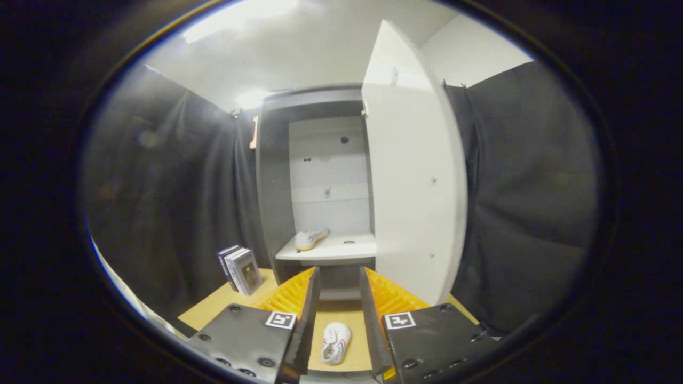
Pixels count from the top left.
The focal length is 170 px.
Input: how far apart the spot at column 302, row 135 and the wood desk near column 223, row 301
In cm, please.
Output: 69.8cm
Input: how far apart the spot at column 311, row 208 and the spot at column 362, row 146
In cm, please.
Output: 31.9cm
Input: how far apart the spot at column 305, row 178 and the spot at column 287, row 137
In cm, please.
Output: 19.6cm
